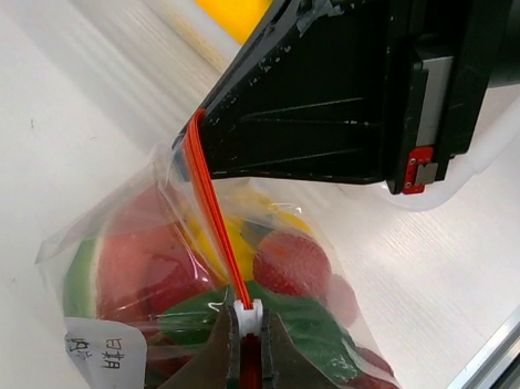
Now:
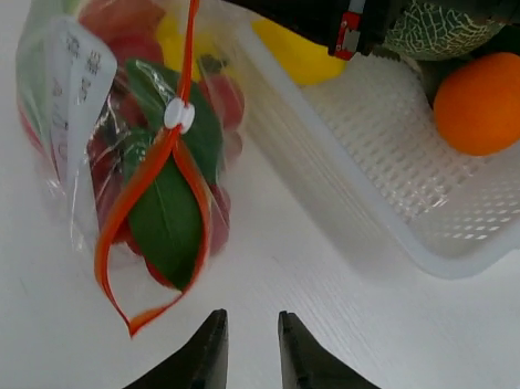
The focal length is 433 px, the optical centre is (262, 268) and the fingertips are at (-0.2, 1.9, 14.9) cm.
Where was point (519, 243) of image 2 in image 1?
[478, 168]
